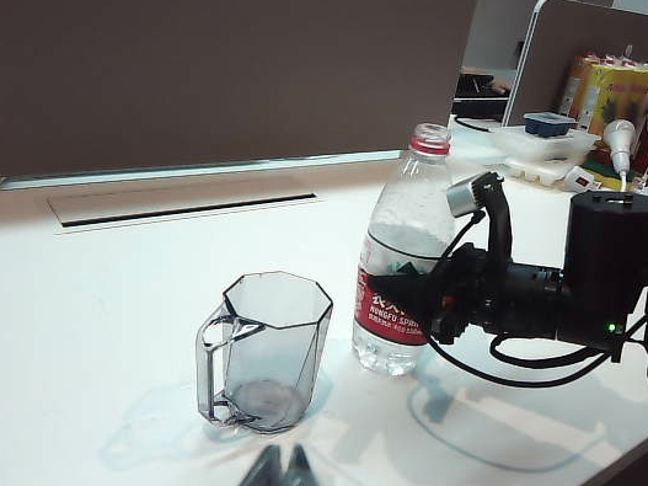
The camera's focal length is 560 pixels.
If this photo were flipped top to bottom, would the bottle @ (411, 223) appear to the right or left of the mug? right
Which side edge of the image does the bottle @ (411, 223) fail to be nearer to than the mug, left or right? left
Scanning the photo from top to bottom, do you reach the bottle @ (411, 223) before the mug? yes
